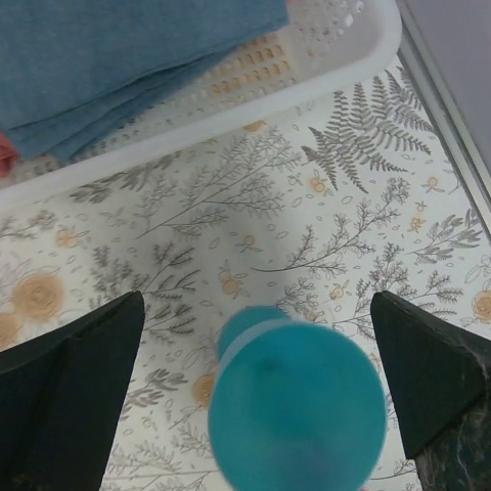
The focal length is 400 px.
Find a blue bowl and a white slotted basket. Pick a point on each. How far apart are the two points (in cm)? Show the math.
Blue bowl: at (299, 406), depth ≈ 19.7 cm
White slotted basket: at (337, 43), depth ≈ 30.3 cm
Offset in the image plane ≈ 23.8 cm
Depth offset = 30.3 - 19.7 = 10.6 cm
Total distance = √(offset in the image plane² + depth offset²) = √(23.8² + 10.6²) = 26.1 cm
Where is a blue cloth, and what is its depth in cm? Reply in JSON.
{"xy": [57, 71], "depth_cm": 29.3}
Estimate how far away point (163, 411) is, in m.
0.329
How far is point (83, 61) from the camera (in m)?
0.296
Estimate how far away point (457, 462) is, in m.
0.087
